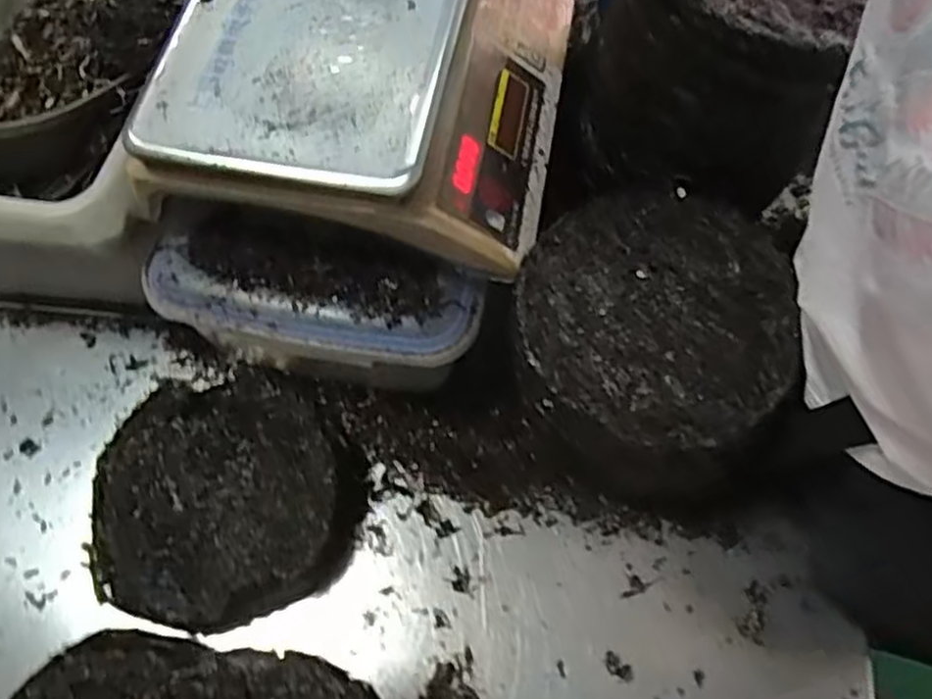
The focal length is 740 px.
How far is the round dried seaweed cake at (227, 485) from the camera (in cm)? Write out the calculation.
Endpoints: (92, 501), (367, 501)
Physical size ≈ 25.1 cm
Size in the image = 367 − 92 = 275 px
Distance from the camera = focal length × physical size / size in the image = 740 × 25.1 / 275 = 67.5 cm
